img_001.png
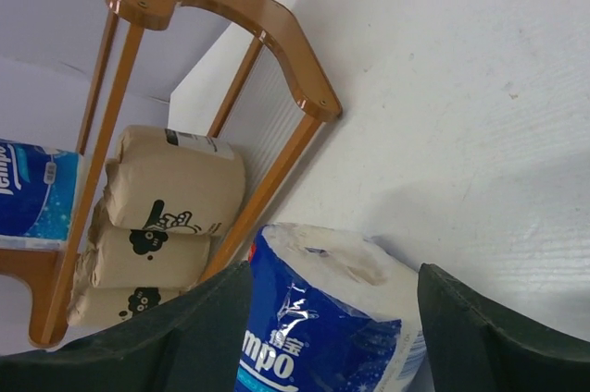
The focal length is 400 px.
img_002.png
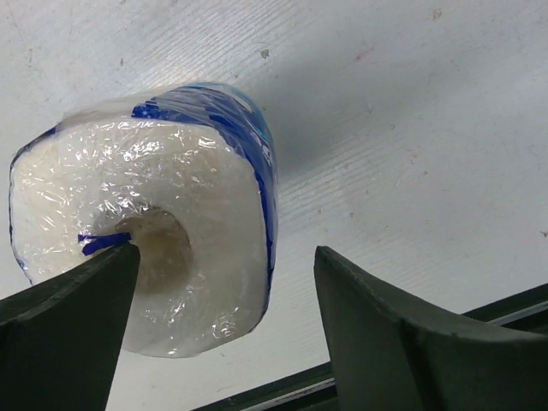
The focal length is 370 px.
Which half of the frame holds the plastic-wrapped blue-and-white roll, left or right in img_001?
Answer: Left.
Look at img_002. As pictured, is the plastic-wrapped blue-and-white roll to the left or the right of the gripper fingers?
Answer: Left.
